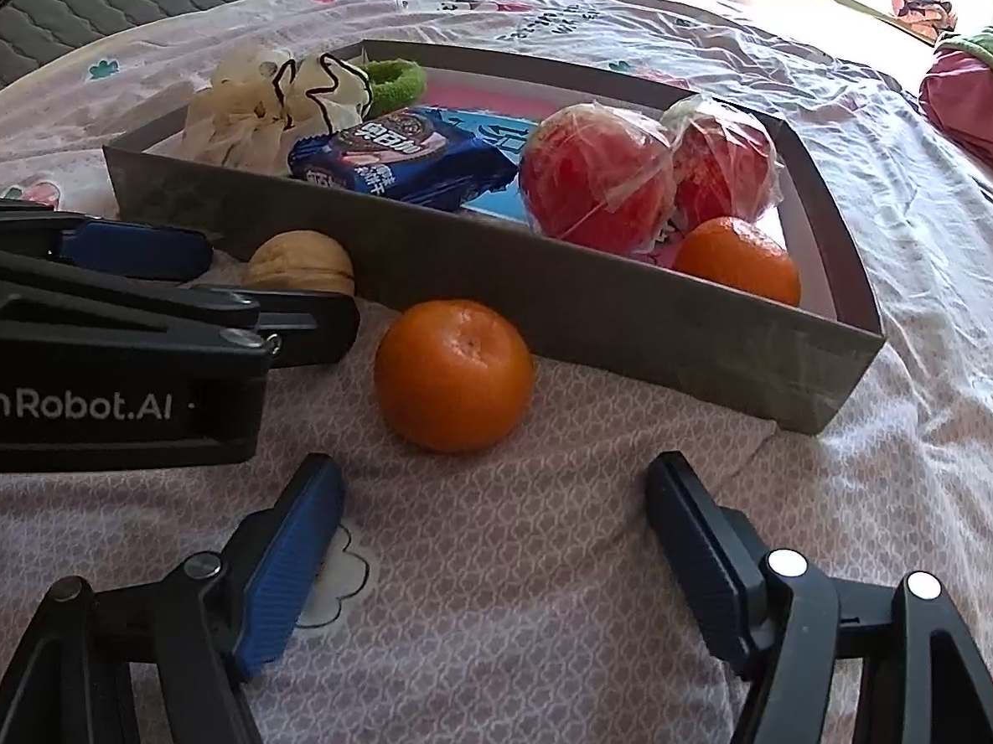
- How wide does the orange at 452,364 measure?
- Just about 3.7 cm.
